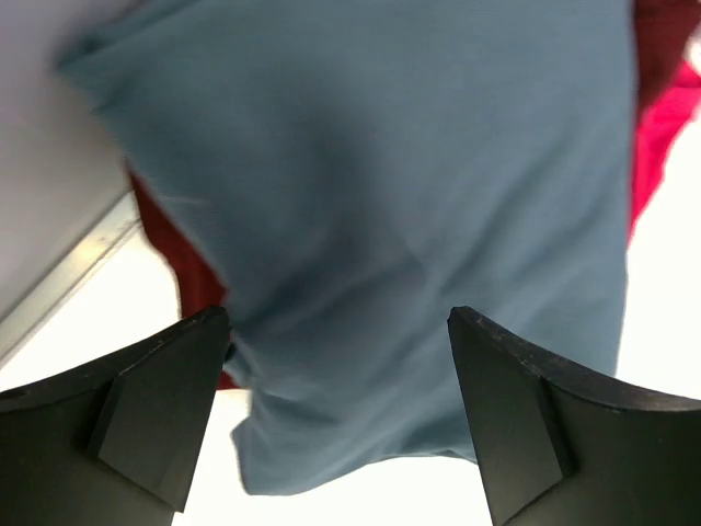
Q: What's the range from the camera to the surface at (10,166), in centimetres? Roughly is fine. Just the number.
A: 14
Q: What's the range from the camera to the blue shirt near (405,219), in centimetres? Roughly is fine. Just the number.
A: 14
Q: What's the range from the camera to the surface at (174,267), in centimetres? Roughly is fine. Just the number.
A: 21
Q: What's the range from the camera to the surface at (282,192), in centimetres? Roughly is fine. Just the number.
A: 13
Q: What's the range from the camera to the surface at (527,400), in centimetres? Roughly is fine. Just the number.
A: 9
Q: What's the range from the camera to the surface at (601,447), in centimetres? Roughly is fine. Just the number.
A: 6
